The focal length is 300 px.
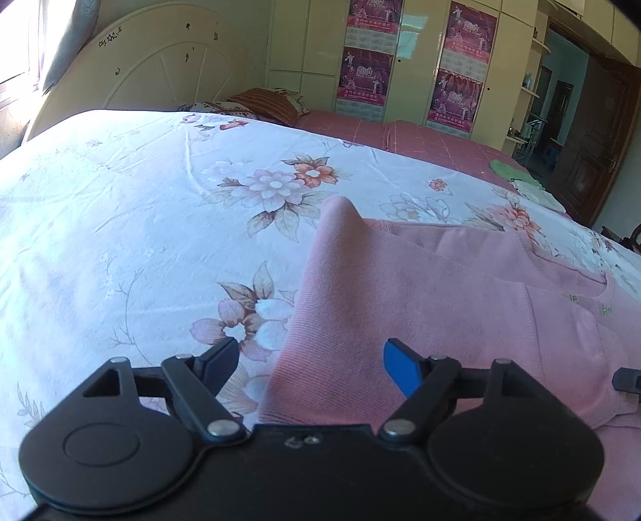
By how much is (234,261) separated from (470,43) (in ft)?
8.29

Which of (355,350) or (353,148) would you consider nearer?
(355,350)

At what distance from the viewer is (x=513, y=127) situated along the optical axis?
83.49 inches

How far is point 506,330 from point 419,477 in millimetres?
200

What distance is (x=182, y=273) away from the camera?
0.679 feet

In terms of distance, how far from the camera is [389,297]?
0.682ft

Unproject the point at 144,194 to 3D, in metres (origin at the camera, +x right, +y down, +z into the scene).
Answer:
(-0.179, -0.082, 0.273)

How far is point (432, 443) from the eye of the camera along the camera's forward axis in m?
0.05

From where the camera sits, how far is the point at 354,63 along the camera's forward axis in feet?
6.21

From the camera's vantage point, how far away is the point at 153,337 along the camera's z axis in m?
0.17

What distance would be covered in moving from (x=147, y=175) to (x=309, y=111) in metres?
1.74

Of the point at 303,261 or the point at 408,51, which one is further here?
the point at 408,51

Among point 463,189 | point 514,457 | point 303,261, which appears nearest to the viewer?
point 514,457

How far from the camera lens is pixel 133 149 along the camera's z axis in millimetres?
342

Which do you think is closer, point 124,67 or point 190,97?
point 124,67

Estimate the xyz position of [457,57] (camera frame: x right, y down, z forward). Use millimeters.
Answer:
(1113, -1653, 1656)

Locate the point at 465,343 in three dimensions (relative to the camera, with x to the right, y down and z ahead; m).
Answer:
(0.106, 0.050, 0.184)

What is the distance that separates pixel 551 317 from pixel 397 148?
1.23m

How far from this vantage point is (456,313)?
204mm

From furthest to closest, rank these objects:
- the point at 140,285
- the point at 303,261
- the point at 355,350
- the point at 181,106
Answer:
1. the point at 181,106
2. the point at 303,261
3. the point at 140,285
4. the point at 355,350

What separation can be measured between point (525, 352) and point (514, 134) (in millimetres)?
2945

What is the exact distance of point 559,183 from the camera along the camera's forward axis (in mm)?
2419

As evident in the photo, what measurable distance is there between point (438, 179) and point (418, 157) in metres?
0.90
